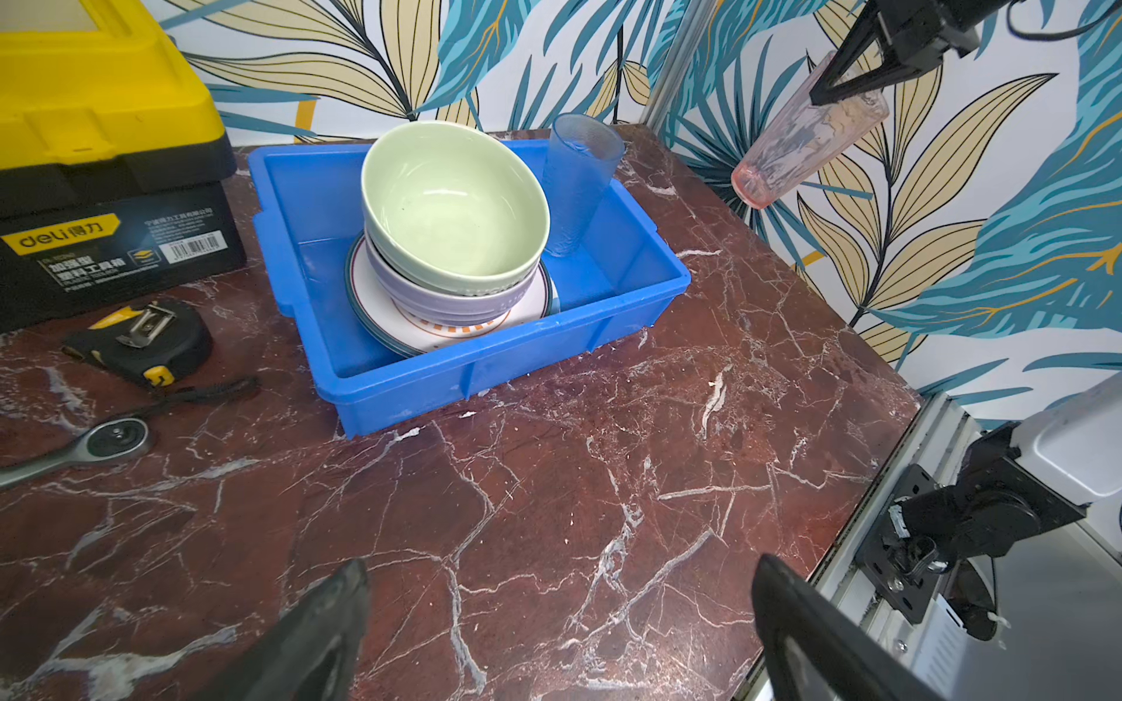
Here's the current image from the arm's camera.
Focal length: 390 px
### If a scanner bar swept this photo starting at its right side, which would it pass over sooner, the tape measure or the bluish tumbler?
The bluish tumbler

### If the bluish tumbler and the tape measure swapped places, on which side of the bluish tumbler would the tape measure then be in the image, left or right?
Right

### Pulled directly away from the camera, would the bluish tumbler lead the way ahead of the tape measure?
Yes

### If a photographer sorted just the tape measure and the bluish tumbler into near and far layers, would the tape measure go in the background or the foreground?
The foreground

